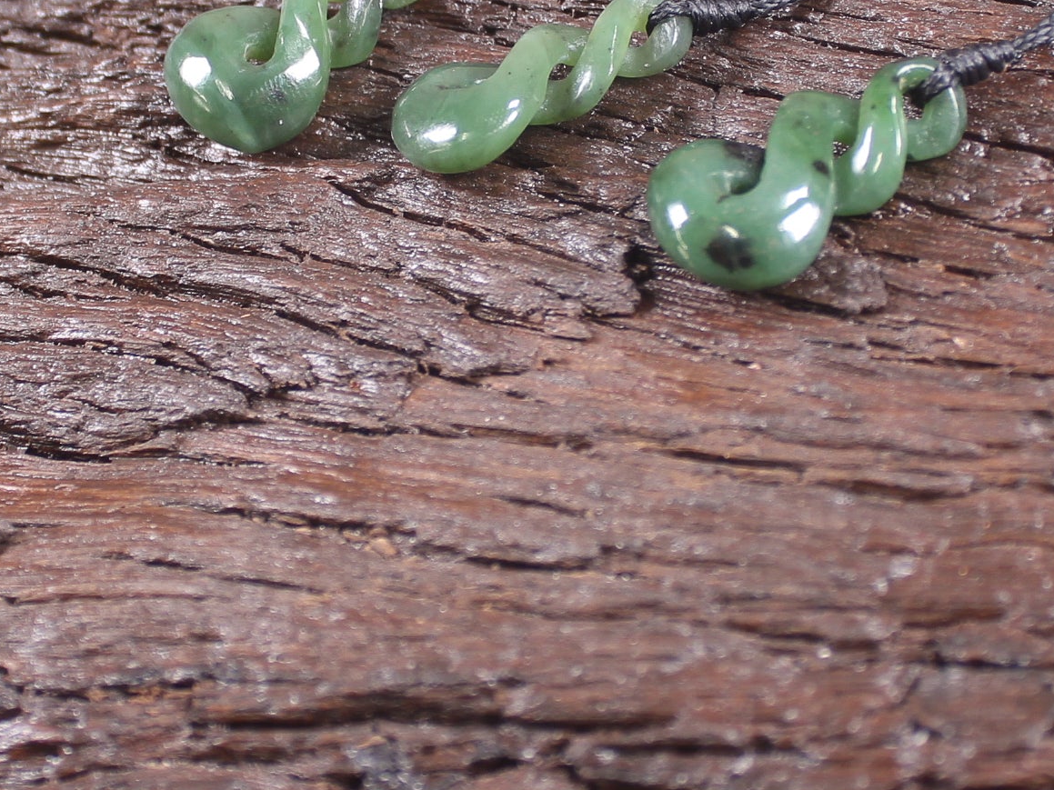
the green jade pendant located at (795, 177) est. width: 12 mm.
the green jade pendant located at (795, 177) estimated length: 30 mm.
camera-to-green jade pendant located at (795, 177) distance: 162 mm.
